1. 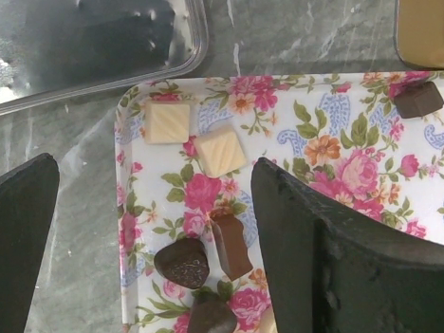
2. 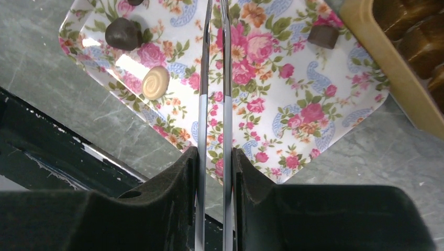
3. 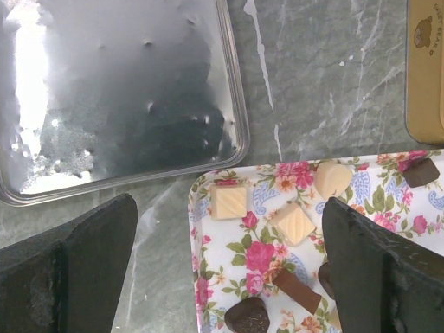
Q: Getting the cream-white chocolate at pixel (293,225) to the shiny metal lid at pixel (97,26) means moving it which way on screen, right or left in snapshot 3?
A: left
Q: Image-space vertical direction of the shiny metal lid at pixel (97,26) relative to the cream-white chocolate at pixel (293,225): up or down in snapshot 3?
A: up
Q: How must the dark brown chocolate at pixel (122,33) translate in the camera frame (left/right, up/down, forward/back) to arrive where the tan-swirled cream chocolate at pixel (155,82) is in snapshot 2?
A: right by 2.6 cm / down by 4.4 cm / forward by 2.4 cm
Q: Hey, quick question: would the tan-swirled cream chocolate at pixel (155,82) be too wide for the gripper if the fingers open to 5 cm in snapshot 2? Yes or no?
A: no
